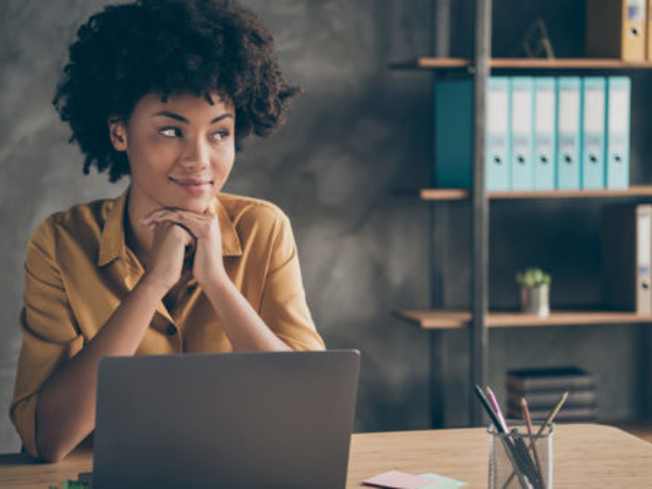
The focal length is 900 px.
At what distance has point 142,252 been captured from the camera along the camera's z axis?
1.85 m

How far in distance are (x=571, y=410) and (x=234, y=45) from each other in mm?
1799

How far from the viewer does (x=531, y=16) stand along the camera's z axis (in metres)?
3.13

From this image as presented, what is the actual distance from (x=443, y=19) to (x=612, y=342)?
1.32 metres

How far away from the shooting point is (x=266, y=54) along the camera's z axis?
1821mm

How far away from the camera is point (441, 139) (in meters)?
2.90

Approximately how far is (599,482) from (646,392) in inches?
84.8

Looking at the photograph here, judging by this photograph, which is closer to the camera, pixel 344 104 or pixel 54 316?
pixel 54 316

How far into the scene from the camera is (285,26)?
119 inches

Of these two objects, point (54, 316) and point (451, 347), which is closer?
point (54, 316)

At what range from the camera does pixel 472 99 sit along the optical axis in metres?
2.80

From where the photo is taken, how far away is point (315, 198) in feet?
10.2

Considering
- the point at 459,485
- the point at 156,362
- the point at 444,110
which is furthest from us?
the point at 444,110

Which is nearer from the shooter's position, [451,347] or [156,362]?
[156,362]

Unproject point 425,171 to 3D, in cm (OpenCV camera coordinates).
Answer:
(35, -25, 315)

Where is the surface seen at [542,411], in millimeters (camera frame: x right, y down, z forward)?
(703, 541, 2913)

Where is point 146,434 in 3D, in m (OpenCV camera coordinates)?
(-0.21, 0.22, 1.05)

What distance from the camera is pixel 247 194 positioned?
305cm

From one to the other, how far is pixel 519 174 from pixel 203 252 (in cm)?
141

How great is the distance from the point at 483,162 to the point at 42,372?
1584 millimetres

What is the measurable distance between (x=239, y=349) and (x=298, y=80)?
61.4 inches

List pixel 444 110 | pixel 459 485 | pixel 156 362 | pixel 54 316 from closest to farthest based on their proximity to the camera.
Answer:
pixel 156 362 → pixel 459 485 → pixel 54 316 → pixel 444 110

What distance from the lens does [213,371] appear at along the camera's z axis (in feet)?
3.43
